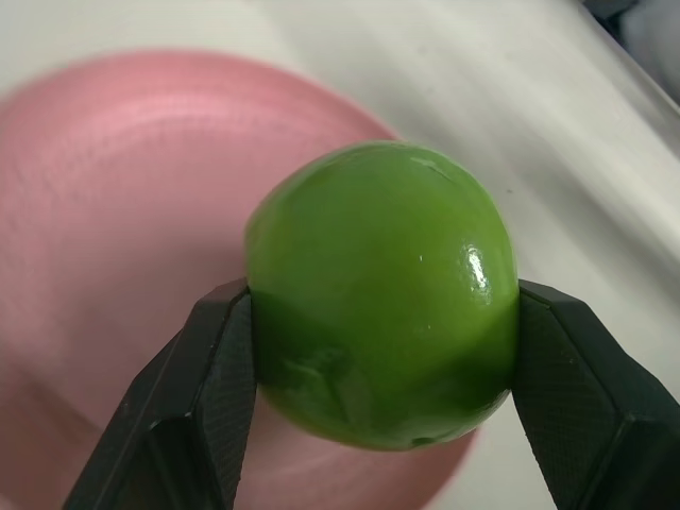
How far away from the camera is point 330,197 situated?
0.09m

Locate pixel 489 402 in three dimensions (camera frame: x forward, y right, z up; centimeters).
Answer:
(8.6, 3.1, -3.0)

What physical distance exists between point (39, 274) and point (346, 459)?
0.12 m

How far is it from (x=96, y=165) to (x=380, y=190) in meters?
0.12

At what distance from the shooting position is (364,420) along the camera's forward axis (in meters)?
0.08

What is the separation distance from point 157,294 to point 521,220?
234 mm

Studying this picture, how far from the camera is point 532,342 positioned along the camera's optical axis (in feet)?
0.27

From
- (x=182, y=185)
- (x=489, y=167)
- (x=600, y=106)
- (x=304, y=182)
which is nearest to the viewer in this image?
(x=304, y=182)

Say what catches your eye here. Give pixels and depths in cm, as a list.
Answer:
- plate (128, 191): 15.9 cm
- apple (384, 309): 7.8 cm

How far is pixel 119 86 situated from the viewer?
0.17m

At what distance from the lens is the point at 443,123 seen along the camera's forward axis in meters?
0.30

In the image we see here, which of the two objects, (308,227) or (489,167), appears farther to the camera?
(489,167)

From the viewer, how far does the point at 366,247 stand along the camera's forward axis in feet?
0.27

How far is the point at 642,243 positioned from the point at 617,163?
4.20 inches

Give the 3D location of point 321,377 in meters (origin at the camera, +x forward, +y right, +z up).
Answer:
(0.082, -0.004, -0.024)

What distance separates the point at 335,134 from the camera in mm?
222

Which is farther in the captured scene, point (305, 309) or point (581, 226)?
point (581, 226)

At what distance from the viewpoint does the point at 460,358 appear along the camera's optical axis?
0.262 ft
